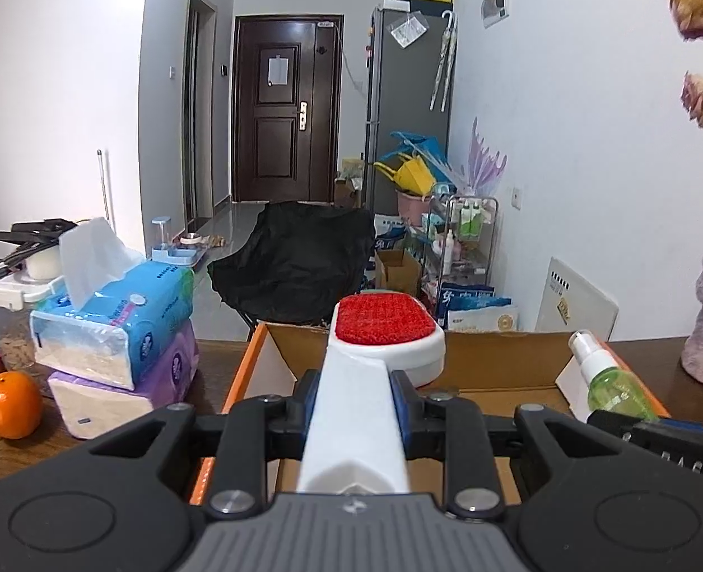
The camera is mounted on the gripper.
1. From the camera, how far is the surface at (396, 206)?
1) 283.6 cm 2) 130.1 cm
1)
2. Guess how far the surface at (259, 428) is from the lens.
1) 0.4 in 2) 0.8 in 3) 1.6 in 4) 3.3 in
4)
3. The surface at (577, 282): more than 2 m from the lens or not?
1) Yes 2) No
2)
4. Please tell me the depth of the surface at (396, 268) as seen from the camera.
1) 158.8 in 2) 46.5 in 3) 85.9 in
3)
